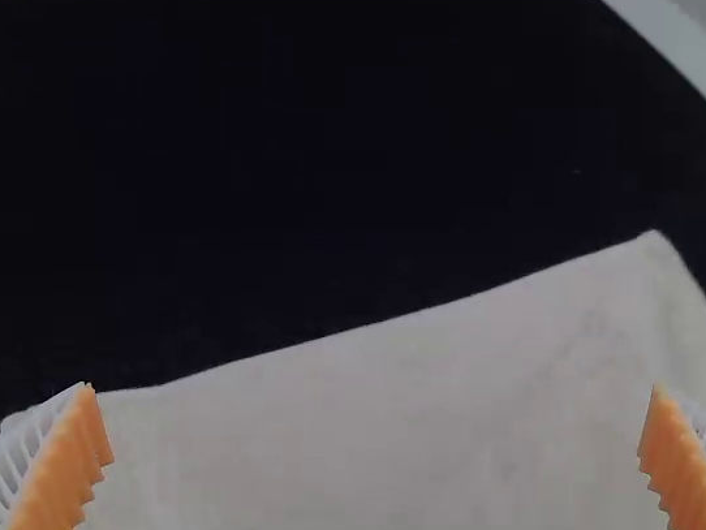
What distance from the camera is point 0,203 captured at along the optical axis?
1.253ft

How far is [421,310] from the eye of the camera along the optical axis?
391 mm

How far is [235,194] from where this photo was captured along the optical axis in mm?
422

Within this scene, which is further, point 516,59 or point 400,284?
point 516,59

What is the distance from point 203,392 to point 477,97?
12.86 inches

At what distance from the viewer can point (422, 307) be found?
394 millimetres

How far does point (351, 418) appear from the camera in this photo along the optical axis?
13.40 inches

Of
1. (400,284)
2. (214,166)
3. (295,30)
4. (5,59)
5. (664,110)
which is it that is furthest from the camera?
(664,110)

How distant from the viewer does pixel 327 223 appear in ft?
1.381

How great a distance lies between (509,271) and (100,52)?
33.7 cm

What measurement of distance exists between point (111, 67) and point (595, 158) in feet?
1.220

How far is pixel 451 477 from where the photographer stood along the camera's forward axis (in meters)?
0.328

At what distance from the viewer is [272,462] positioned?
31.8 centimetres

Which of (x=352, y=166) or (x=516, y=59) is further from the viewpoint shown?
(x=516, y=59)

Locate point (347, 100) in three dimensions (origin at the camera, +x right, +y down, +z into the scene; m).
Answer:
(-0.005, -0.117, 0.501)

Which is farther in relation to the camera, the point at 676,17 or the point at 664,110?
the point at 676,17

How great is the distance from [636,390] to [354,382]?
0.165 meters

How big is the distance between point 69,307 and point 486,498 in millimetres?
232

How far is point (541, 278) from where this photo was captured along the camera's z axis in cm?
42.4

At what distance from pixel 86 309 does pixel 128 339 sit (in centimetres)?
3.0

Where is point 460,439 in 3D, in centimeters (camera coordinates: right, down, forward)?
(5.3, 8.6, 34.3)

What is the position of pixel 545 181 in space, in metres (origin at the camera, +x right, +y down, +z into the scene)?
(0.134, -0.059, 0.487)

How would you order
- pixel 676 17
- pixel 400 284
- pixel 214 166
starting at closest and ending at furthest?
pixel 400 284 → pixel 214 166 → pixel 676 17
